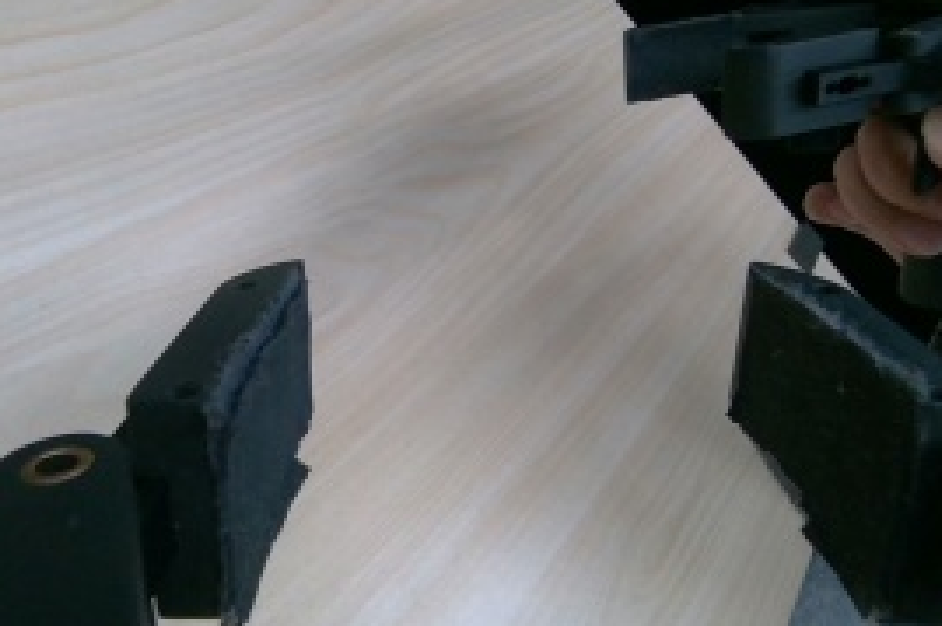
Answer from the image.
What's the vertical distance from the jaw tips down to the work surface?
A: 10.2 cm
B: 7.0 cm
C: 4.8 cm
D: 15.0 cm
D: 15.0 cm
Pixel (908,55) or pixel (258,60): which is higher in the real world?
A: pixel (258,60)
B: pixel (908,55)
B: pixel (908,55)
